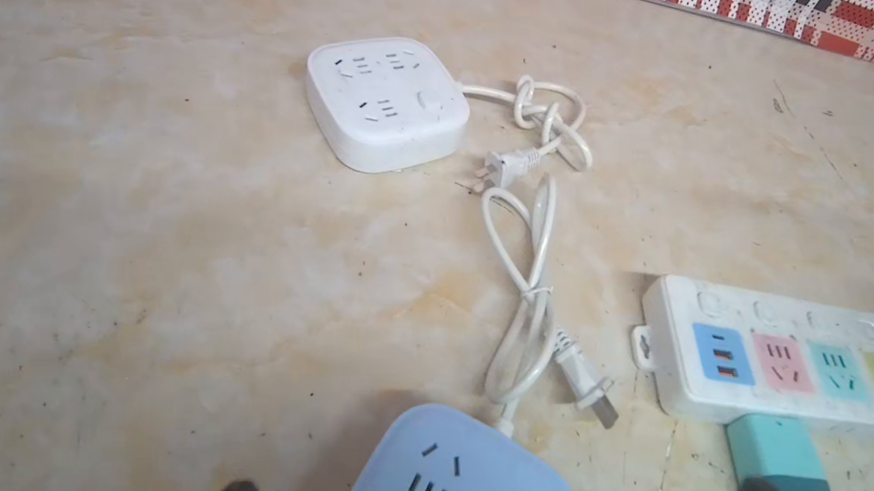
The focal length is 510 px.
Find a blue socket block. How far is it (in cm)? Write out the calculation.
Pixel: (773, 451)
Opposite edges: (737, 479), (816, 453)
Span in the image = √((816 - 737)² + (479 - 453)²) = 83 px
Physical span ≈ 4.6 cm
Distance from the camera = focal length · physical span / span in the image = 510 · 4.6 / 83 = 28.3 cm
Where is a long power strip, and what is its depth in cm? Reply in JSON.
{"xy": [743, 352], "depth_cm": 30.4}
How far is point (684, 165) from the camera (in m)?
0.446
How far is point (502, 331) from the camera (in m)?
0.303
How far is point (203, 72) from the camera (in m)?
0.351
